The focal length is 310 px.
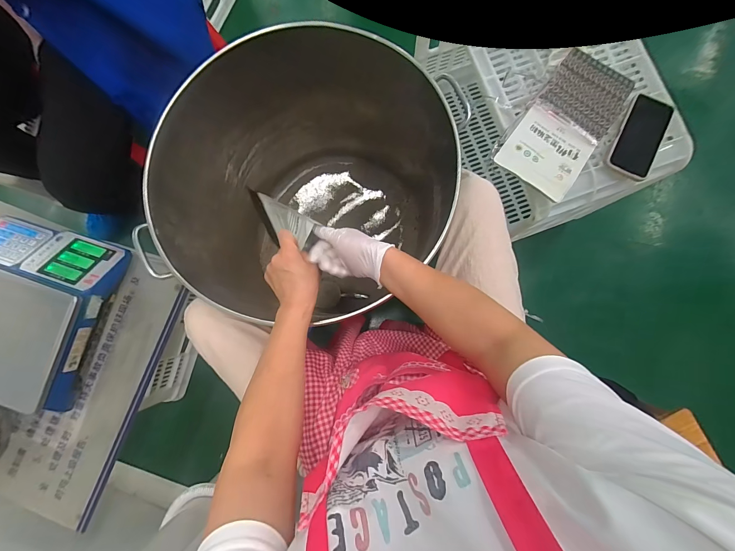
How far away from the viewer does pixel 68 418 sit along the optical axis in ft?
2.106

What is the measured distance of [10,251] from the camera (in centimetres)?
61.2

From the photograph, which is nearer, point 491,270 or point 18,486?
point 491,270

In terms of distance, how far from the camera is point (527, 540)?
0.555 ft

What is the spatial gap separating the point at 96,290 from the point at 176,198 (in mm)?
226

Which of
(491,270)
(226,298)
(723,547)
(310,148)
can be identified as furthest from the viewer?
(310,148)

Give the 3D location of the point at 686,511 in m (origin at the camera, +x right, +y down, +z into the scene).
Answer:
(0.150, 0.111, 0.147)

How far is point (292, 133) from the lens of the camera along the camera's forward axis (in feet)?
2.745

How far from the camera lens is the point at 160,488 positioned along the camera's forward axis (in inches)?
41.29

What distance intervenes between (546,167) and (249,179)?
696mm

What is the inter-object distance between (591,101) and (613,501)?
2.253 ft

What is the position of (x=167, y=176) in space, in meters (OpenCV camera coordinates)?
(-0.362, -0.178, 0.566)

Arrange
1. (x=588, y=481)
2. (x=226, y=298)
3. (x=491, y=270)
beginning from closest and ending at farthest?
(x=588, y=481) < (x=491, y=270) < (x=226, y=298)

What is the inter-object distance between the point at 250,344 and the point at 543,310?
910 millimetres

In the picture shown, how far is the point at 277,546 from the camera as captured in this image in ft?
0.846

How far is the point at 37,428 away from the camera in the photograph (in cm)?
64.5

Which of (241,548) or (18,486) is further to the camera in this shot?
(18,486)

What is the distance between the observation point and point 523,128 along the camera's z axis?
1.897 ft

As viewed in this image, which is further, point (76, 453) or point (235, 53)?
point (76, 453)

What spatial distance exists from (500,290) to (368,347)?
0.283 meters

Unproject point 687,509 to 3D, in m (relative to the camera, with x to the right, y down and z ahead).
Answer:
(0.151, 0.110, 0.147)

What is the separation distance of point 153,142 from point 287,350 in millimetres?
423

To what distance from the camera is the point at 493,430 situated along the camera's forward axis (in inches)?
9.70
